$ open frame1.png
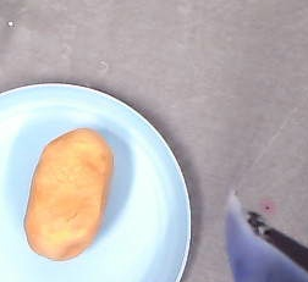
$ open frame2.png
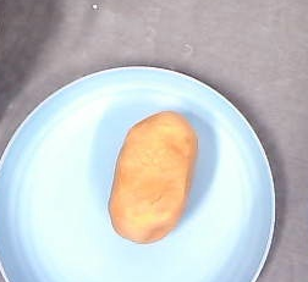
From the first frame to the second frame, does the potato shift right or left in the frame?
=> Right
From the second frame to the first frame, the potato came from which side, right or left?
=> Right
